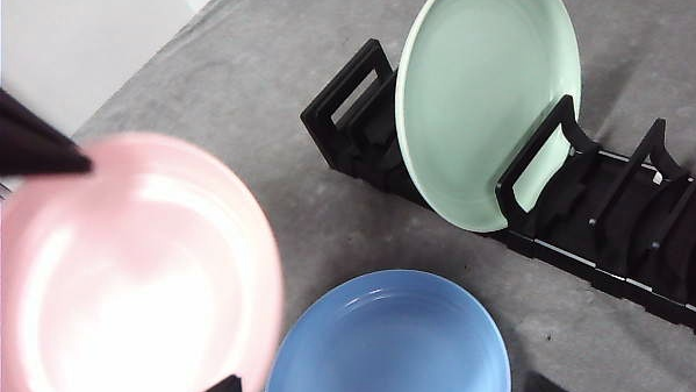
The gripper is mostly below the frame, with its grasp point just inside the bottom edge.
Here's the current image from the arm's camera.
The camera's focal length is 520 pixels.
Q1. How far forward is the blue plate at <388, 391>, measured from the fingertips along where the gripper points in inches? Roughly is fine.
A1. about 10 in

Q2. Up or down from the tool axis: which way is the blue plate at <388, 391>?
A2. down

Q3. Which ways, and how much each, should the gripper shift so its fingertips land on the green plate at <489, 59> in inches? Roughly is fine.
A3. right: 3 in, up: 3 in, forward: 13 in

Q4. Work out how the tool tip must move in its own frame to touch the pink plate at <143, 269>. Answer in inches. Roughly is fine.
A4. left: 6 in, down: 2 in, forward: 8 in

